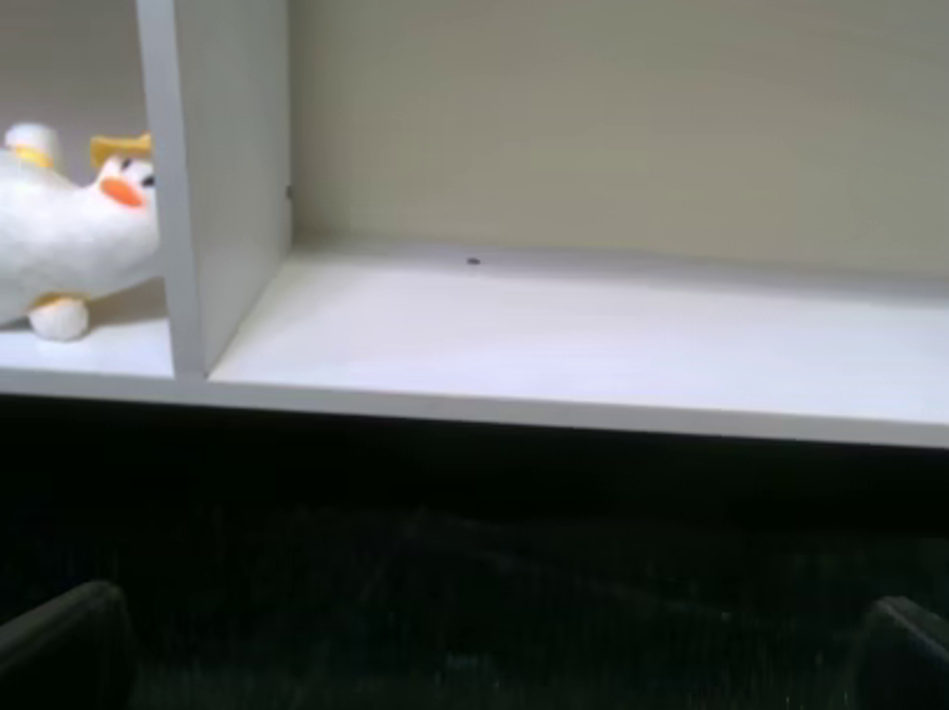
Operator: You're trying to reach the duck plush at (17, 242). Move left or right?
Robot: Left.
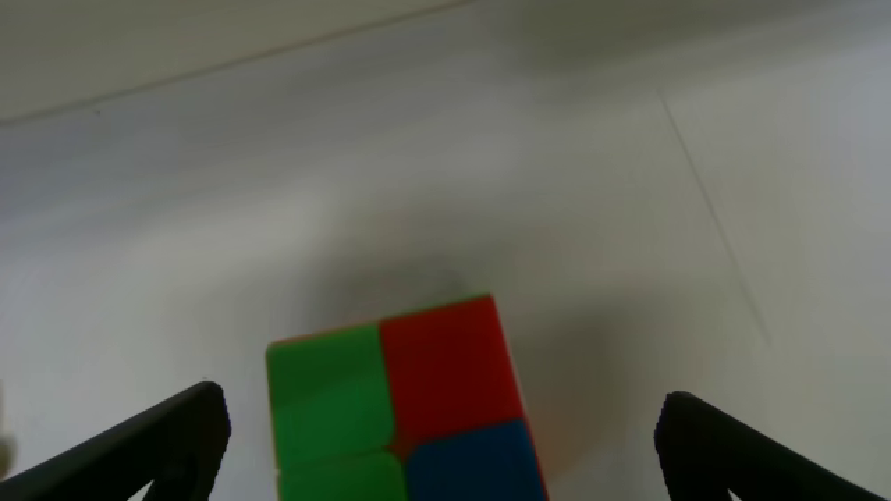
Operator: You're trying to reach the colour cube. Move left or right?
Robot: Left.
